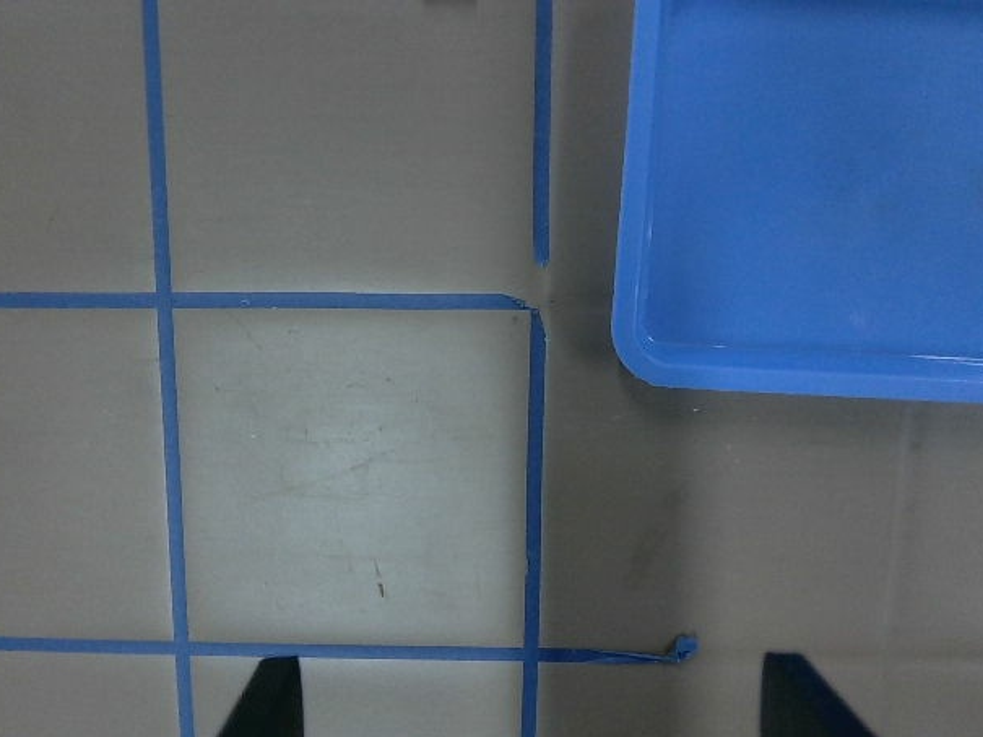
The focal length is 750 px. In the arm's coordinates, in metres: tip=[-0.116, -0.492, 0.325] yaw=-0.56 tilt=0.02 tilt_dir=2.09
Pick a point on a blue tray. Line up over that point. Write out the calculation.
Blue tray: pixel (806, 242)
Where the gripper would land: (508, 426)
Gap right in the picture: about 0.187 m
Gap up in the picture: about 0.115 m
Picture right, in the arm's axes = (cos(yaw), sin(yaw)) = (cos(-0.56), sin(-0.56)) = (0.847, -0.531)
Picture up, in the arm's axes = (-sin(yaw), cos(yaw)) = (0.531, 0.847)
Move = gap right * picture right + gap up * picture up = 0.187 * (0.847, -0.531) + 0.115 * (0.531, 0.847) = (0.219, -0.002) m
Target = tip + move = (-0.116, -0.492) + (0.219, -0.002) = (0.103, -0.494) m
Distance to move = sqrt(0.219^2 + (-0.002)^2) = 0.219 m
Lined up already (within 0.02 m)? 0.219 >= 0.02, so no
